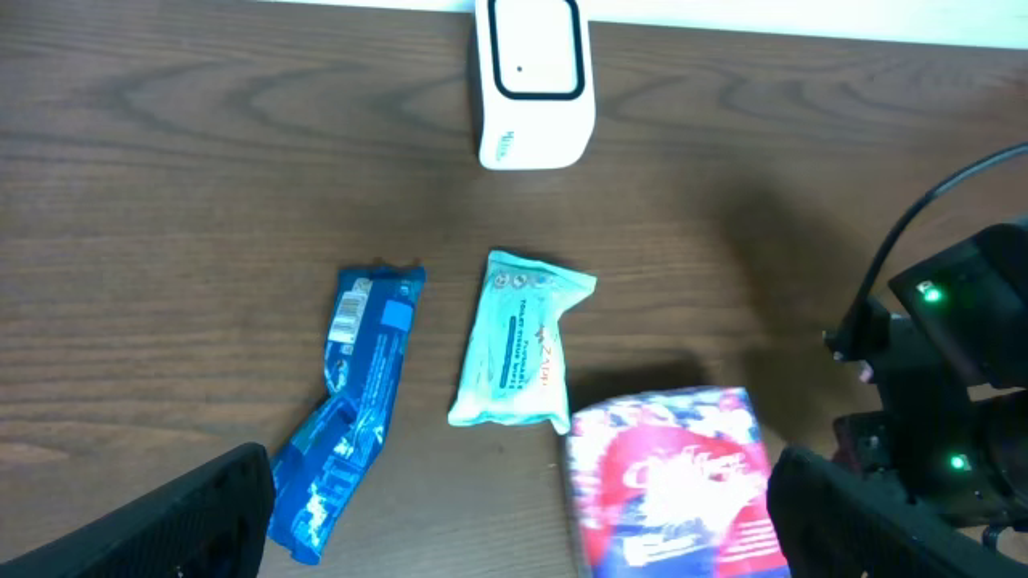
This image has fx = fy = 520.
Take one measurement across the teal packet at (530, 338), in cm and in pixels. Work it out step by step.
True size ≈ 12.1 cm
Opposite edges: (508, 424), (549, 266)
Size in the image = √((549 − 508)² + (424 − 266)²) = 163 px
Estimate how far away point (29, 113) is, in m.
0.362
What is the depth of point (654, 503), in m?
0.320
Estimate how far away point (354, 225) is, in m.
0.390
